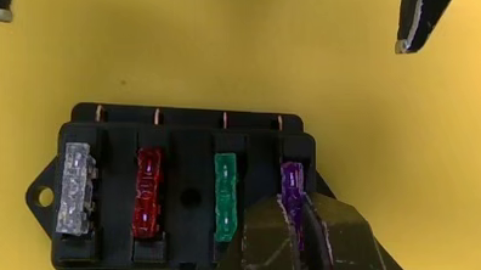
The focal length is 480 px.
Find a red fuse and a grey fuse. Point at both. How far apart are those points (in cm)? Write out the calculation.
Red fuse: pixel (150, 157), depth ≈ 11.8 cm
Grey fuse: pixel (79, 169), depth ≈ 11.2 cm
Gap in the image plane ≈ 1.5 cm
Depth gap = 11.8 - 11.2 = 0.6 cm
Total distance = sqrt(gap in the image plane^2 + depth gap^2) = sqrt(1.5^2 + 0.6^2) = 1.6 cm
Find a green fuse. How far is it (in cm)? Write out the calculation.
Pixel: (225, 169)
Edge pixels: (226, 153), (226, 241)
Size in pixels = 241 - 153 = 88 px
Physical size ≈ 2.2 cm
Depth = focal length * physical size / size in pixels = 480 * 2.2 / 88 = 12.0 cm
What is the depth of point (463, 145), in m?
0.143
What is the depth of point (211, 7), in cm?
13.9
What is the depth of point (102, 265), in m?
0.116
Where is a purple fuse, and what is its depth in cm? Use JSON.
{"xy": [293, 185], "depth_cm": 11.1}
